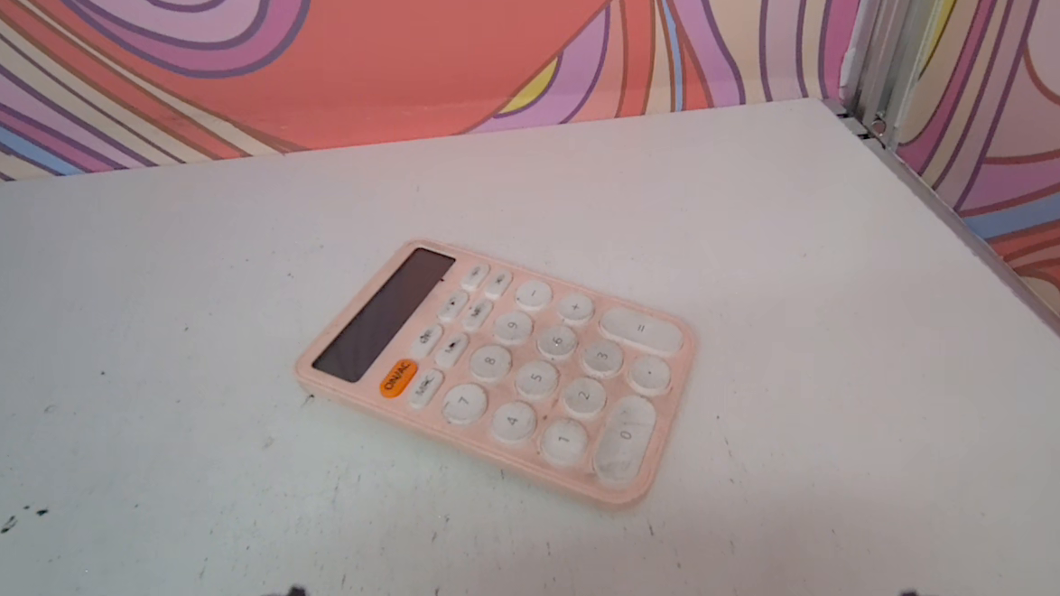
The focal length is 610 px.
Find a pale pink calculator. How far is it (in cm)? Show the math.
Pixel: (517, 364)
Edge pixels: (351, 301), (671, 423)
Size in pixels = √((671 − 351)² + (423 − 301)²) = 342 px
Actual size ≈ 14.1 cm
Distance from the camera = focal length × actual size ÷ size in pixels = 610 × 14.1 ÷ 342 = 25.1 cm
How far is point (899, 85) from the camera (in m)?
0.436
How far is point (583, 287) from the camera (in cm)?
26.9
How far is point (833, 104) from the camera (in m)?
0.455
